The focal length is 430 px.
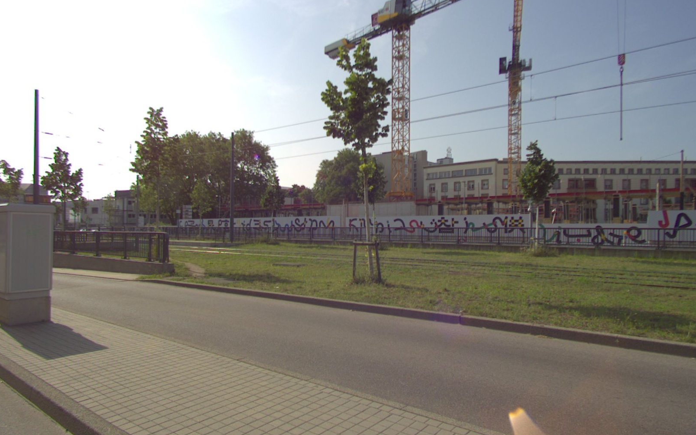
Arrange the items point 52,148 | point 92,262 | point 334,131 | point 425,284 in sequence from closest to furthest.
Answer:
1. point 425,284
2. point 334,131
3. point 92,262
4. point 52,148

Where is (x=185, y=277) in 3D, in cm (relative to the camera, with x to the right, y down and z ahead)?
(-447, 160, 1159)

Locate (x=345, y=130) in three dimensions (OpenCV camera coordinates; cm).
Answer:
(-8, -204, 1050)

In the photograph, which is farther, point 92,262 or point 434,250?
point 434,250

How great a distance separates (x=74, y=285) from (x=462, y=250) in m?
19.9

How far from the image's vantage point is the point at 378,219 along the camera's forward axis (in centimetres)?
4880

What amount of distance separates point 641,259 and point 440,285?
15.6 meters

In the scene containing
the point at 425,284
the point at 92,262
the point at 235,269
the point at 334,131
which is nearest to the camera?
the point at 425,284

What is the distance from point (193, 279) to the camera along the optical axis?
10982 mm

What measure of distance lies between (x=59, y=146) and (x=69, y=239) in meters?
5.15

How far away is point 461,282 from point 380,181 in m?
18.8

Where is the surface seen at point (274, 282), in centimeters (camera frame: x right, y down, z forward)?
(-182, 155, 1052)

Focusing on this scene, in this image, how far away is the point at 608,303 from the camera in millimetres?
8088

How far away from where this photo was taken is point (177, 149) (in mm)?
16665

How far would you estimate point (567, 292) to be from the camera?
31.3ft

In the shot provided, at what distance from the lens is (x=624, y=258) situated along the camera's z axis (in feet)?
67.9

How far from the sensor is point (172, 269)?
46.0 ft

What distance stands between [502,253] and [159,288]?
1813cm

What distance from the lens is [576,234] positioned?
37.0 metres

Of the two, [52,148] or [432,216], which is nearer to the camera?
[52,148]

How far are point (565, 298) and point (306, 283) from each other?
5.40 meters

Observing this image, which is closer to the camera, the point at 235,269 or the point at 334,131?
the point at 334,131

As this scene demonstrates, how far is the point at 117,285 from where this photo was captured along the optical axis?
35.5ft
